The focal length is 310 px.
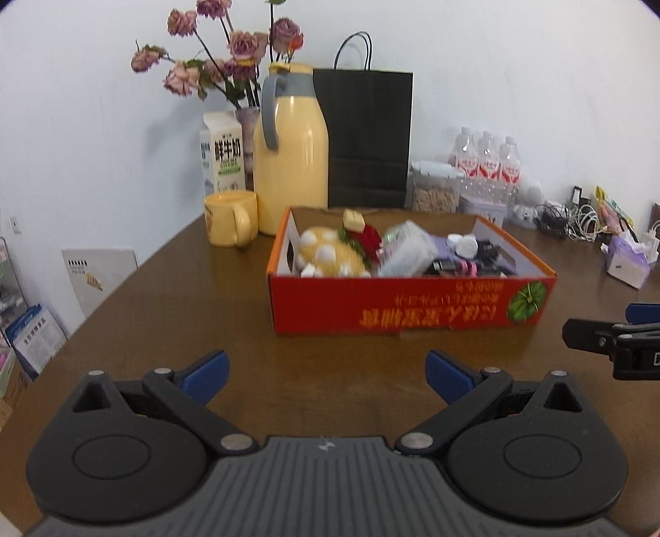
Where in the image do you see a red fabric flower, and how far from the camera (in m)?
[369,238], 0.343 m

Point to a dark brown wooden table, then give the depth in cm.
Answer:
[173, 298], 36.4 cm

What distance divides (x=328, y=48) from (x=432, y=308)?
2.124ft

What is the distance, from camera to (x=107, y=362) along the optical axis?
0.251 meters

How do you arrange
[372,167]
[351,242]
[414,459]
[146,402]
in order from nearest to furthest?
[414,459]
[146,402]
[351,242]
[372,167]

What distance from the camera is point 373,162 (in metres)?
0.611

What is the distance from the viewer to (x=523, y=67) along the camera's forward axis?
0.542 m

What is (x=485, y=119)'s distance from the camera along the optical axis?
631 millimetres

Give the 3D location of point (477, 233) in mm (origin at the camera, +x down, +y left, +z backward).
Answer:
(-72, -252, -474)

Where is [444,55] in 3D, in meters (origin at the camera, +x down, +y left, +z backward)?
(-0.533, -0.284, -0.566)

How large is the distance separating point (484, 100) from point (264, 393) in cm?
78.9

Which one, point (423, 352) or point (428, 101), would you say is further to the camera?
point (428, 101)

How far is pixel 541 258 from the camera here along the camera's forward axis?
50.9 centimetres

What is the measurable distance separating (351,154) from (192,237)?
0.363 metres

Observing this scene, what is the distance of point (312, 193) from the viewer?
52.7cm

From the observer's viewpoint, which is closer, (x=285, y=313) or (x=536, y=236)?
(x=285, y=313)

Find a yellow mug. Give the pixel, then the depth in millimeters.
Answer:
(229, 219), 480 millimeters

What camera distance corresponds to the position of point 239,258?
0.466 m

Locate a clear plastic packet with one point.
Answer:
(406, 250)

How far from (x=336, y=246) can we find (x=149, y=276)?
291 millimetres

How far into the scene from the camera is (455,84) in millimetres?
599
